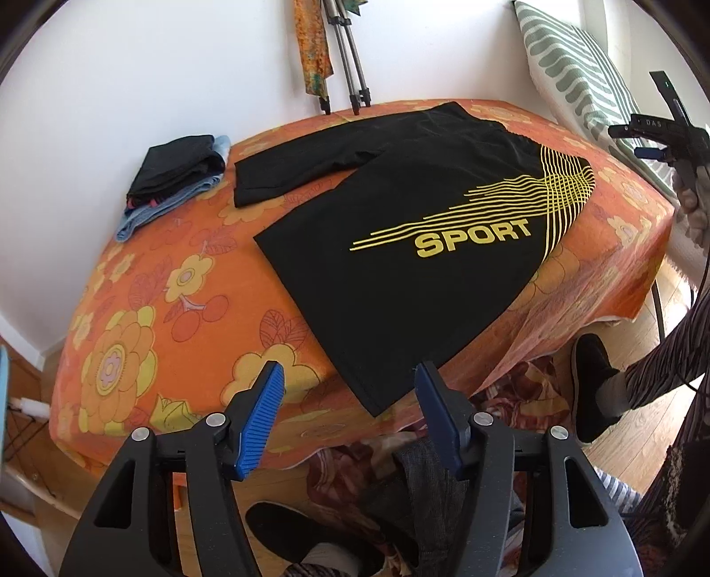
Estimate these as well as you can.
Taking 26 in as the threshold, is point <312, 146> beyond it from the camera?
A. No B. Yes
A
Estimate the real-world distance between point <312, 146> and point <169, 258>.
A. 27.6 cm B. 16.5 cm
A
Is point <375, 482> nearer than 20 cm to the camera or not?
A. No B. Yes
A
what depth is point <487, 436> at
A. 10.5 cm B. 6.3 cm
B
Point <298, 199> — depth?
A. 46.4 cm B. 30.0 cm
B
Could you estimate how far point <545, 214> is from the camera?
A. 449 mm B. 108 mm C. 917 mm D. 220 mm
D
